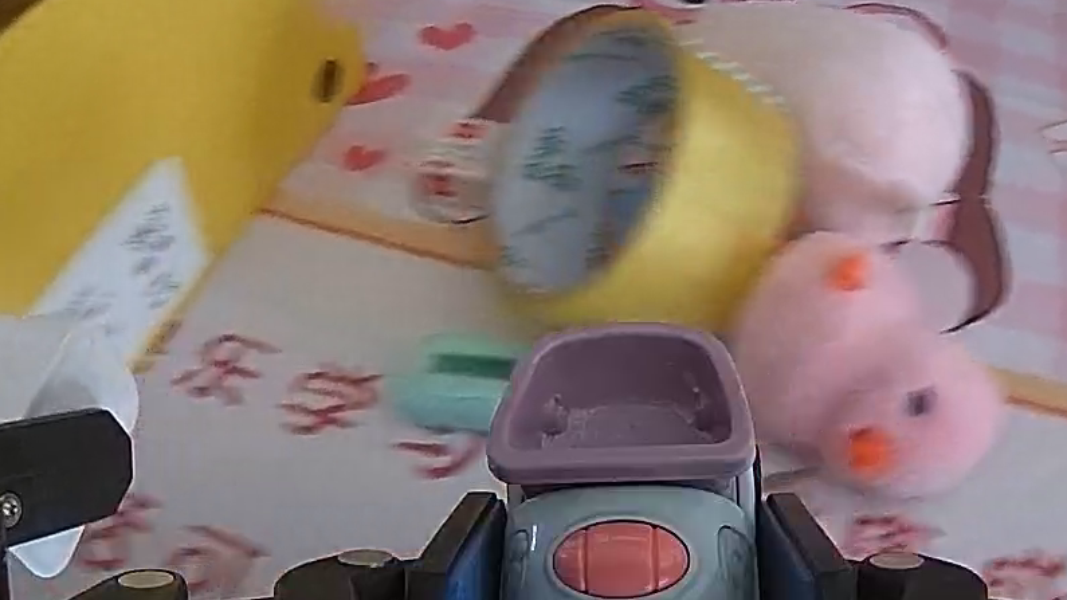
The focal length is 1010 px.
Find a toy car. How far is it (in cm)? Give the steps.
Location: (628, 569)
Opposite edges: (506, 537), (754, 534)
Size in pixels = √((754 - 506)² + (537 - 534)²) = 248 px
Physical size ≈ 3.0 cm
Distance = focal length · physical size / size in pixels = 1010 · 3.0 / 248 = 12.2 cm
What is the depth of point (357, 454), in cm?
26.1
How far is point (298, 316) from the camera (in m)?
0.299
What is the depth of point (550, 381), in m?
0.135
